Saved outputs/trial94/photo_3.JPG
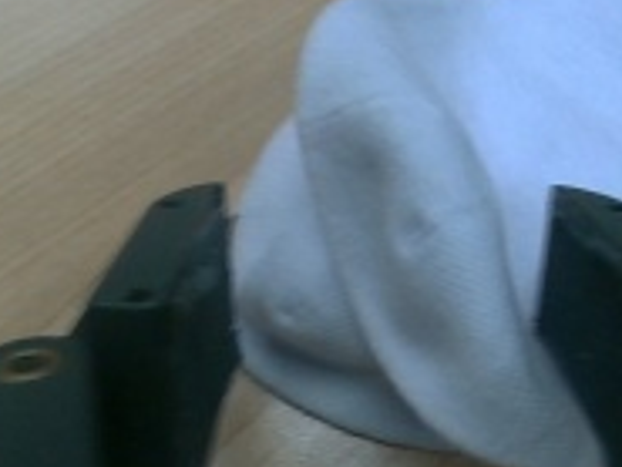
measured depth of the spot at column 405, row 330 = 10.2 centimeters
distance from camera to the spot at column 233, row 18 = 15.9 centimeters
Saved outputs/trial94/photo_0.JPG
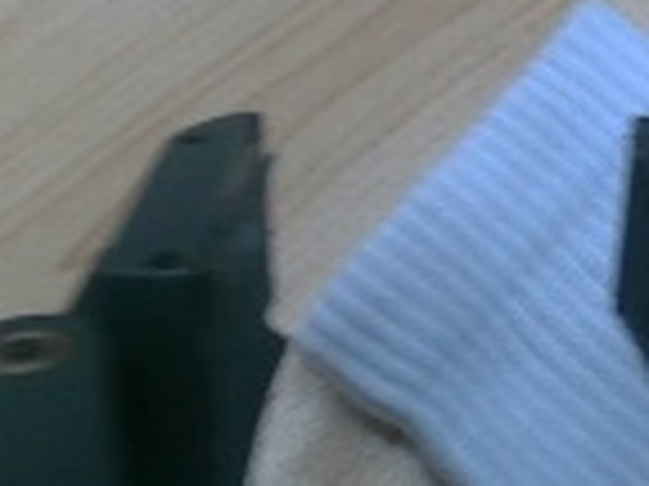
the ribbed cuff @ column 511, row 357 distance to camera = 13.4 centimeters
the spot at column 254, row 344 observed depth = 9.9 centimeters
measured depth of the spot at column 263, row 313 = 10.5 centimeters
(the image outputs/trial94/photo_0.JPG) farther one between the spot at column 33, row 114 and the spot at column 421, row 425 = The spot at column 33, row 114
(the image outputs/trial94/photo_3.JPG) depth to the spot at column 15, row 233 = 13.8 centimeters
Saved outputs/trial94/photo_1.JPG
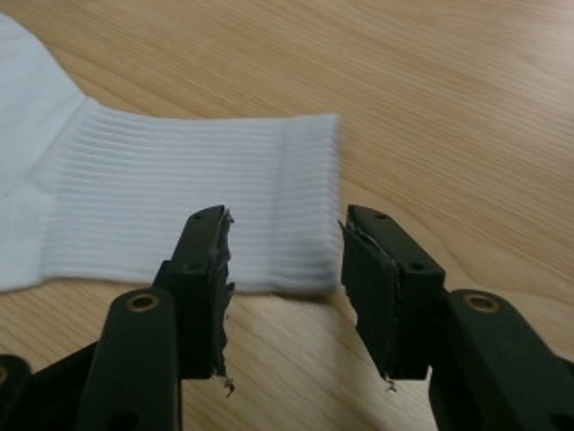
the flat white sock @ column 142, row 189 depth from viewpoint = 14.4 centimeters
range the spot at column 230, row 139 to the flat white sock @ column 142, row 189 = 3.9 centimeters
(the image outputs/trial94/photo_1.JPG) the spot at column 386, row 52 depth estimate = 18.4 centimeters
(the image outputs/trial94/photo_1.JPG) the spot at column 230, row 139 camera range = 15.2 centimeters
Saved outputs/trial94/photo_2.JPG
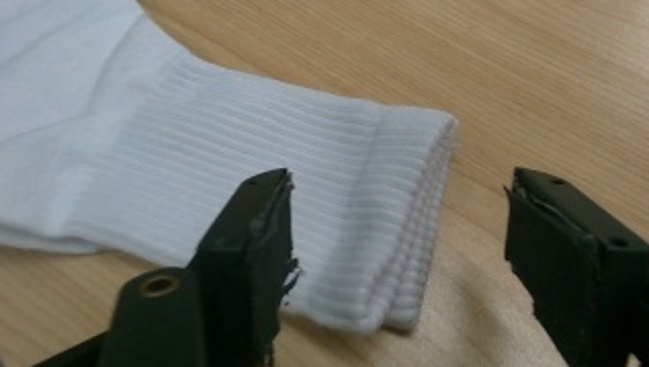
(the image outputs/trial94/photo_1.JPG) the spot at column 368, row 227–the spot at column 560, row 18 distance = 17.4 centimeters
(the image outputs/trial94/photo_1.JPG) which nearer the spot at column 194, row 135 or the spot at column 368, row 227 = The spot at column 368, row 227
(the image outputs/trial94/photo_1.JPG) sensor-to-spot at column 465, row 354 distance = 6.2 centimeters
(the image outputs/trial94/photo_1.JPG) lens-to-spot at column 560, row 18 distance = 19.0 centimeters
